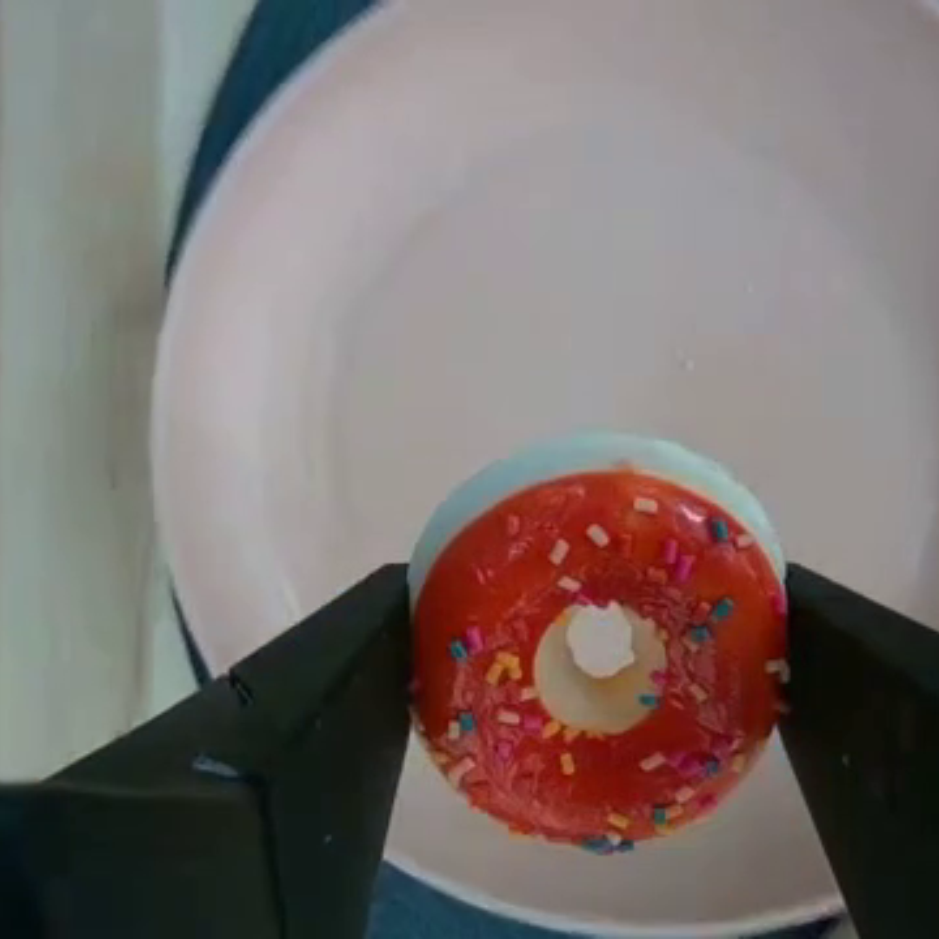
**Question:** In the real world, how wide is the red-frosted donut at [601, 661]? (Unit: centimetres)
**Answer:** 4.1 centimetres

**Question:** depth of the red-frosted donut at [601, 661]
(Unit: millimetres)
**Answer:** 101 millimetres

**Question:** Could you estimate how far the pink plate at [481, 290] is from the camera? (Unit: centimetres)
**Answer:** 18.7 centimetres

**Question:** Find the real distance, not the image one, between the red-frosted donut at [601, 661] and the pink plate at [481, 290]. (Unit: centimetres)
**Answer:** 10.7 centimetres

